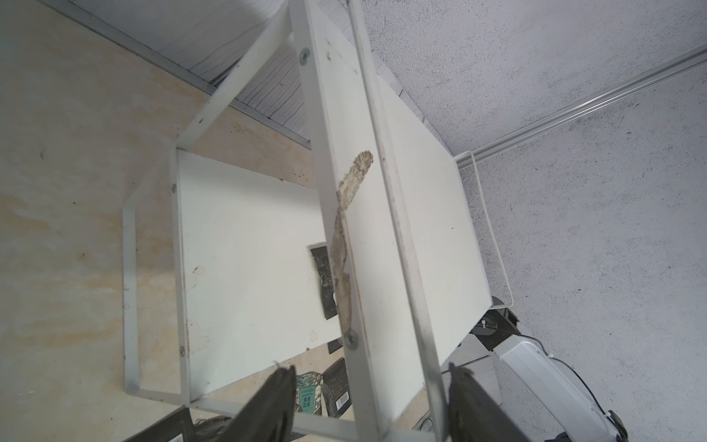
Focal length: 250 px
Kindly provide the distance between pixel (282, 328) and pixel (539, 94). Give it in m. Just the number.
0.788
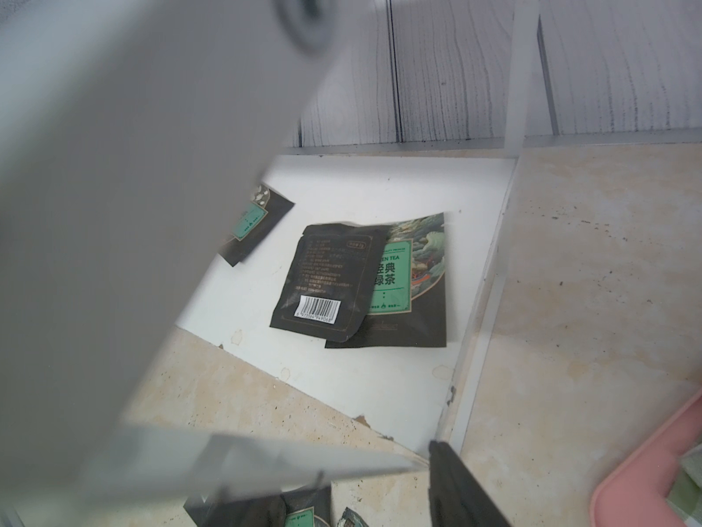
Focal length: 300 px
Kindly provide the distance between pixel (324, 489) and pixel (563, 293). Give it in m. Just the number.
0.313
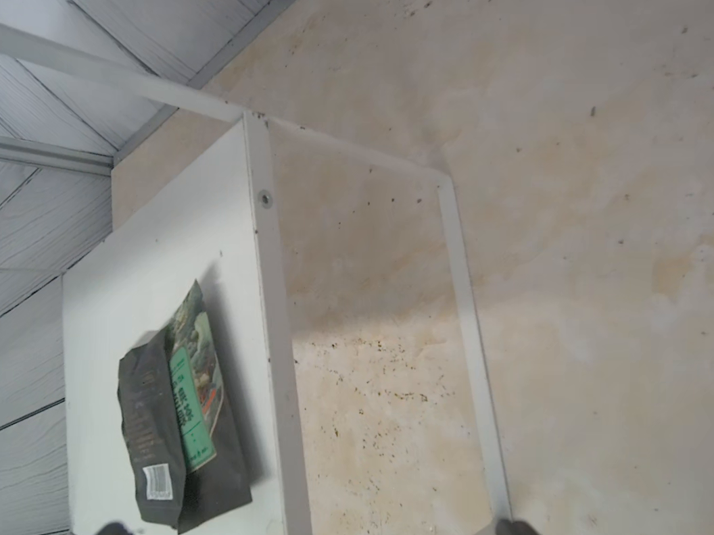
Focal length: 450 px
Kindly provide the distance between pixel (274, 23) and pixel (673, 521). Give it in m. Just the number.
0.466
